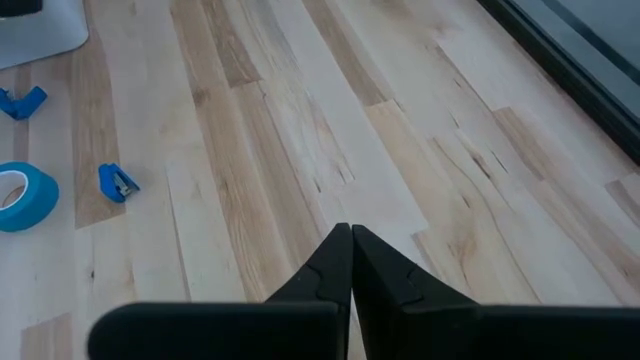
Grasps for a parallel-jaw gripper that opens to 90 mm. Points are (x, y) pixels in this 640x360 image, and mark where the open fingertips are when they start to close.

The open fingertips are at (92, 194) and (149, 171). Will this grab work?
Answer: Yes

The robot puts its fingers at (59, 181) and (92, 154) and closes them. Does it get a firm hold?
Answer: No

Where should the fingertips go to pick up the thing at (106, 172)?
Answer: [[95, 200], [138, 169]]

